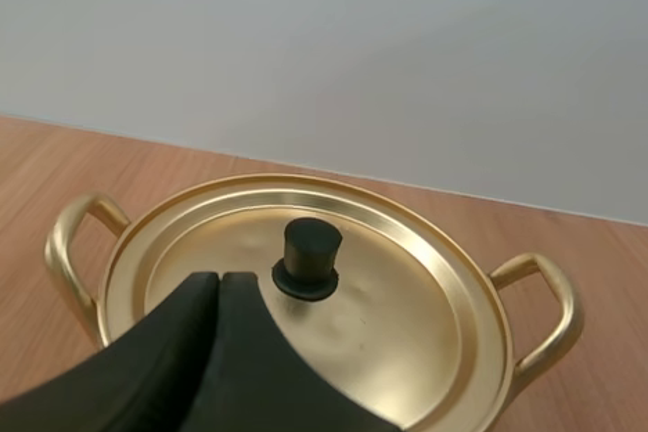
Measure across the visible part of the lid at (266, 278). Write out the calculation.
Real span ≈ 16.7 cm
Edges: (133, 225), (510, 375)
Span in the image = √((510 - 133)² + (375 - 225)²) = 406 px
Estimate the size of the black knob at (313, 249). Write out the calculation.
Real span ≈ 3.3 cm
Edges: (299, 298), (322, 220)
Span in the image = √((322 - 299)² + (298 - 220)²) = 81 px
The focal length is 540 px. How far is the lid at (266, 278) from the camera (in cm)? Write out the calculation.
Distance from the camera = focal length · real span / span in the image = 540 · 16.7 / 406 = 22.2 cm
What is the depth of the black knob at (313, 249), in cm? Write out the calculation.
Distance from the camera = focal length · real span / span in the image = 540 · 3.3 / 81 = 22.0 cm
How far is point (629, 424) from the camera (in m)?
0.27
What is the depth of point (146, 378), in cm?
7.2
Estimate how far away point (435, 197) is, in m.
0.43
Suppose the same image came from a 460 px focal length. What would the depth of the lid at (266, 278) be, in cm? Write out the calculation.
Distance from the camera = focal length · real span / span in the image = 460 · 16.7 / 406 = 18.9 cm
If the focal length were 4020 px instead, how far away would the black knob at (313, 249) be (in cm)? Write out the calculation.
Distance from the camera = focal length · real span / span in the image = 4020 · 3.3 / 81 = 163.8 cm
